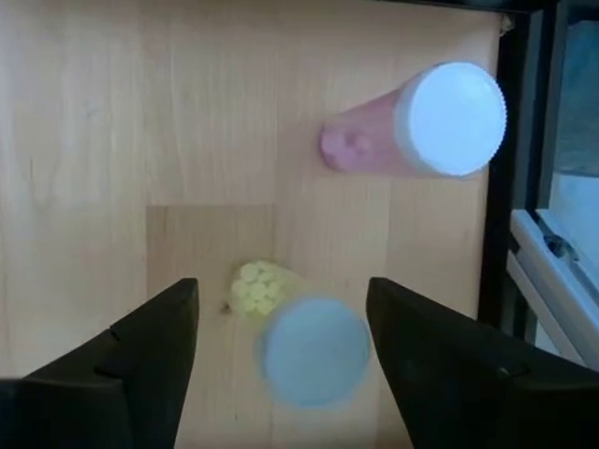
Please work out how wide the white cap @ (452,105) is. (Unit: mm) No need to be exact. 27 mm
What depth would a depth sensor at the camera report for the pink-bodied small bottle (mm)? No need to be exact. 92 mm
